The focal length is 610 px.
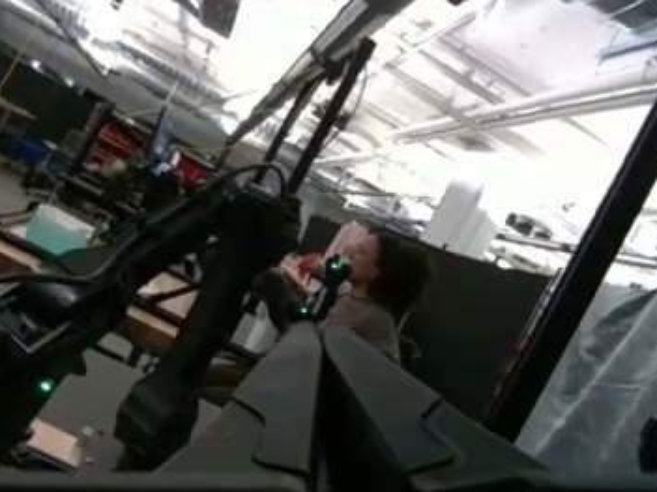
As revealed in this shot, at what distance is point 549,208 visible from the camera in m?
5.10

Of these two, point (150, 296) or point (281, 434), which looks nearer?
point (281, 434)

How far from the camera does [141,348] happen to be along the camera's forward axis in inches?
65.84

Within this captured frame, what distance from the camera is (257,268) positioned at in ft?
2.16

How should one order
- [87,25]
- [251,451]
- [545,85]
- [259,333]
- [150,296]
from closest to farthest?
1. [251,451]
2. [150,296]
3. [259,333]
4. [545,85]
5. [87,25]

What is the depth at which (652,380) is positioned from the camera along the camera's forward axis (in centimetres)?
237.1

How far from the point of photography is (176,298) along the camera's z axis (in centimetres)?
204.3

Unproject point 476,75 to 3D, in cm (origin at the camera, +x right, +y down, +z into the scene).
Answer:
(102.9, -120.1, 439.6)

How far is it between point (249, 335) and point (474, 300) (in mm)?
1964

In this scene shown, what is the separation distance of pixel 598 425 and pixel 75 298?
8.043ft

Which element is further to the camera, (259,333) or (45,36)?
(45,36)

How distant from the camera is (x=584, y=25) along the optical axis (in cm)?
334.6

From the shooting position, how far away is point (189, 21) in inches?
201.33

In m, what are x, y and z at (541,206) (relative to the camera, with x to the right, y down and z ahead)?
(1.716, -0.318, 5.112)

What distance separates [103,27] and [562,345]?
17.304ft

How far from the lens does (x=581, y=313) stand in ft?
2.44

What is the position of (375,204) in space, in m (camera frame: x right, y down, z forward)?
(0.407, -0.372, 5.580)

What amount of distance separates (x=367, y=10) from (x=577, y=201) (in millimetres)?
3022

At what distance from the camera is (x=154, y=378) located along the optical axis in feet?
2.18

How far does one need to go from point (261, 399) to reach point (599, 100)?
12.775 feet

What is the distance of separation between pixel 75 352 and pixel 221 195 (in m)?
0.21

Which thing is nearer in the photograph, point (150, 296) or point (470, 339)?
point (150, 296)

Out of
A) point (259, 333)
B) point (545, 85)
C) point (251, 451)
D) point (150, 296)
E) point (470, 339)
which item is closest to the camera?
point (251, 451)
